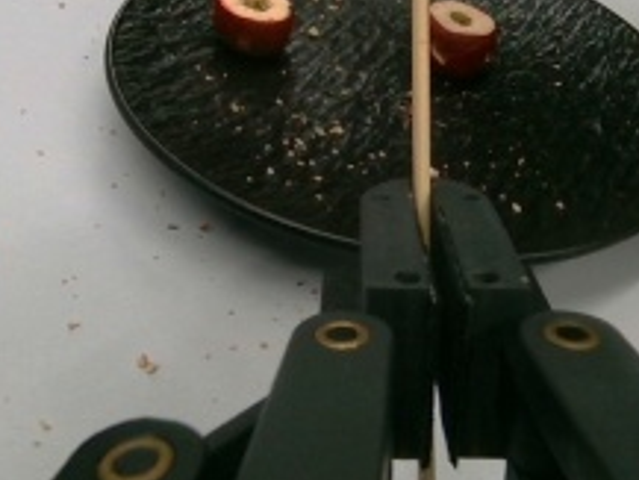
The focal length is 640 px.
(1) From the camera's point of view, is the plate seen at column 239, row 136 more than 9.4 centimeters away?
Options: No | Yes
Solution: Yes
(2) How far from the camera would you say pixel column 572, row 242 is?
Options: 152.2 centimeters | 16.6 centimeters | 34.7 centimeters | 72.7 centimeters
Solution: 16.6 centimeters
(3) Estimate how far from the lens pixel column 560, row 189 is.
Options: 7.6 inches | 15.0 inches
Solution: 7.6 inches
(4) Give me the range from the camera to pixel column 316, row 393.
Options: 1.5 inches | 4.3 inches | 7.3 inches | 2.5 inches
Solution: 2.5 inches
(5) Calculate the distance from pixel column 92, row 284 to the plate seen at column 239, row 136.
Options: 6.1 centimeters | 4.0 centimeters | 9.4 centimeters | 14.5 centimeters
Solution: 6.1 centimeters
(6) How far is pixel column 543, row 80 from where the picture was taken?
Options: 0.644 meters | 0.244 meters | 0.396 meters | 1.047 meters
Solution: 0.244 meters
